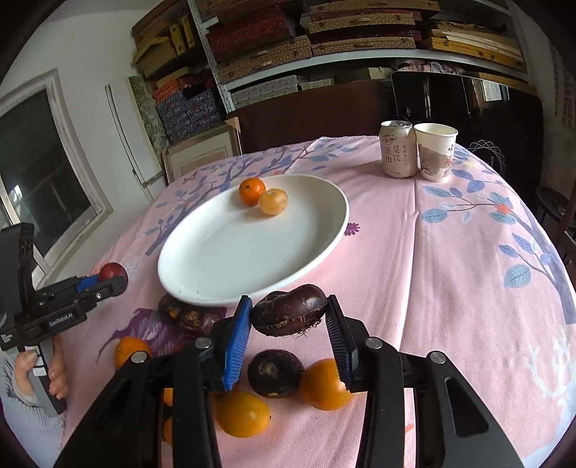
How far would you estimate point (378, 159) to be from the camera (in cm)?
39.6

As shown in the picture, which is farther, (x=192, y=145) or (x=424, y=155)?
(x=192, y=145)

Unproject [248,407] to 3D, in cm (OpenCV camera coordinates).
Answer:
(-2.6, 10.4, 11.3)

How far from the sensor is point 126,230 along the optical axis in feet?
1.517

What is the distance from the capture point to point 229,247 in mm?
291

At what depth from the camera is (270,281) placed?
224 millimetres

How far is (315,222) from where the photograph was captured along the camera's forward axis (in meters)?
0.281

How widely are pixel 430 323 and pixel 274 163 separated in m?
0.465

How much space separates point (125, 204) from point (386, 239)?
1.515 metres

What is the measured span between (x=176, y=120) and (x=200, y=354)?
170.7cm

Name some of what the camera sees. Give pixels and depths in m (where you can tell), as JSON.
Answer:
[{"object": "dark brown water chestnut", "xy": [288, 311]}, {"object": "drink can", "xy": [398, 149], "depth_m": 0.296}, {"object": "paper cup", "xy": [436, 151], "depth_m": 0.255}, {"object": "plate", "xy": [234, 252], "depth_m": 0.280}]

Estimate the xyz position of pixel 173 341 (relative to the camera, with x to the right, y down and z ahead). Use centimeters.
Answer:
(-12.7, 10.4, 20.3)

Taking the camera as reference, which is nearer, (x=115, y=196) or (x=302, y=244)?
(x=302, y=244)

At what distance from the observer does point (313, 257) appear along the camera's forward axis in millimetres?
228

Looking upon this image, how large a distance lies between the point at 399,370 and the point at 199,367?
65 mm

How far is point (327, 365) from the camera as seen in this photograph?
12.6 centimetres

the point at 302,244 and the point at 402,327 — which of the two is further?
the point at 302,244

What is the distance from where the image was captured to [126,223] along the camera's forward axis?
45.43 inches
